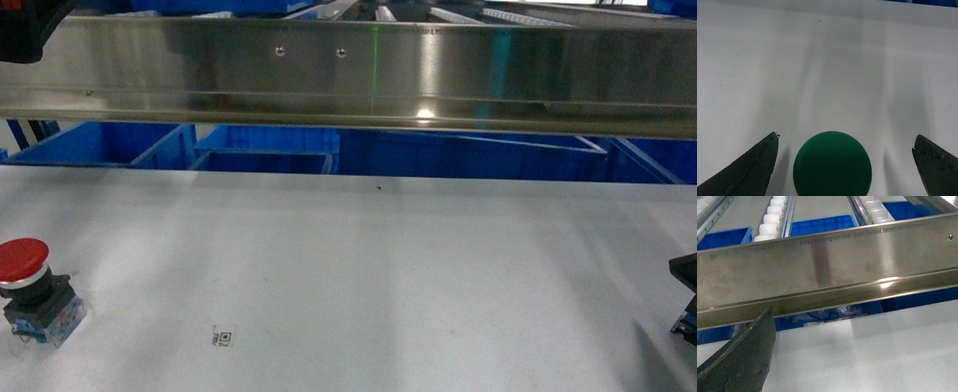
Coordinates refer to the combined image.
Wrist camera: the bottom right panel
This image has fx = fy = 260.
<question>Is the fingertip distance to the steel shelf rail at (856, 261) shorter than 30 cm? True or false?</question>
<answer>true</answer>
